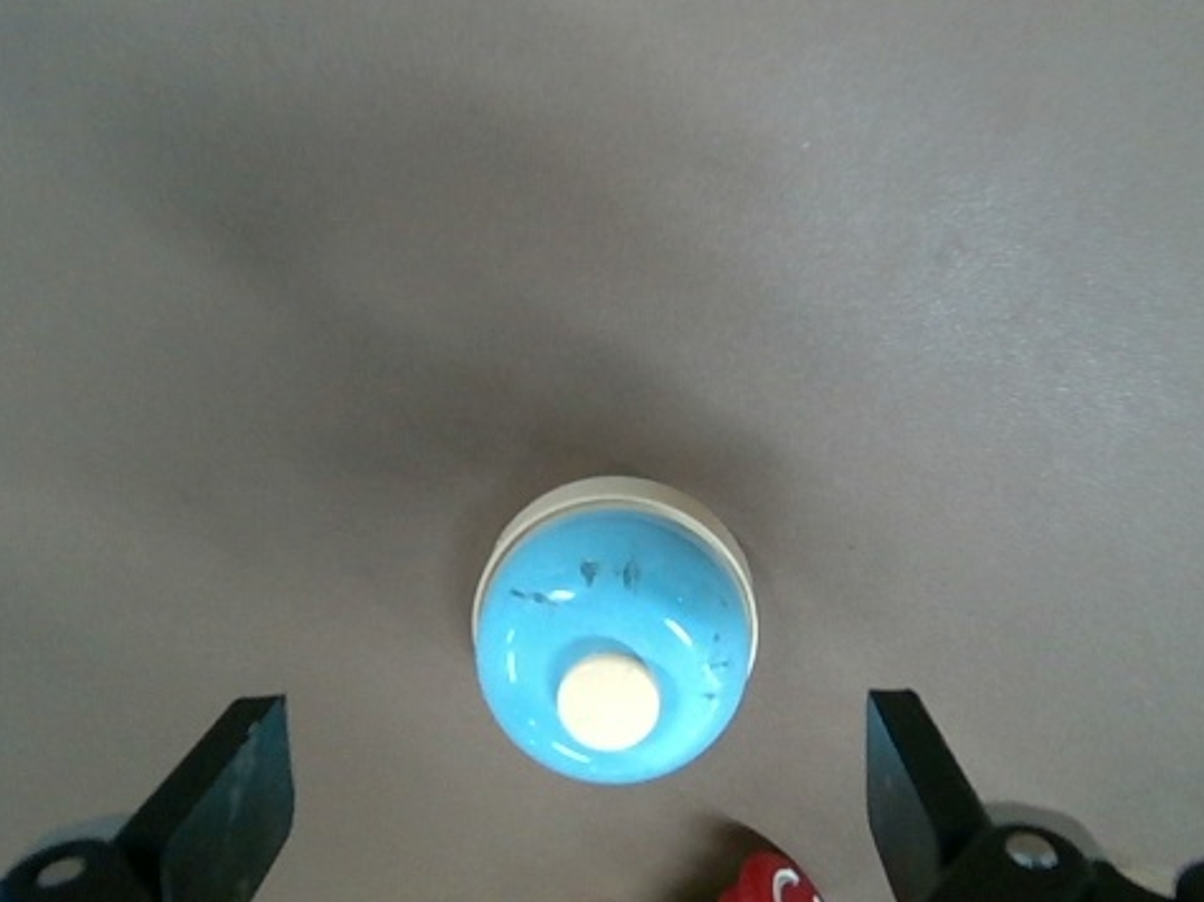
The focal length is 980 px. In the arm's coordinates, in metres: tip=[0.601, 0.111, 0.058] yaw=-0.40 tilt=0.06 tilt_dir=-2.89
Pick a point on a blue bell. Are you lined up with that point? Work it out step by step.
Blue bell: pixel (614, 629)
Going straight down, the gripper lands at: (591, 638)
Error right in the image ~ 0.004 m
Error up in the image ~ 0.002 m
Image right, in the arm's axes = (cos(yaw), sin(yaw)) = (cos(-0.40), sin(-0.40)) = (0.921, -0.389)
Image up, in the arm's axes = (-sin(yaw), cos(yaw)) = (0.389, 0.921)
Move = error right * image right + error up * image up = 0.004 * (0.921, -0.389) + 0.002 * (0.389, 0.921) = (0.004, 0.000) m
Goal = tip + move = (0.601, 0.111) + (0.004, 0.000) = (0.605, 0.111) m
Distance to move = sqrt(0.004**2 + 0.000**2) = 0.004 m
Lined up (within 0.02 m)? 0.004 < 0.02, so yes
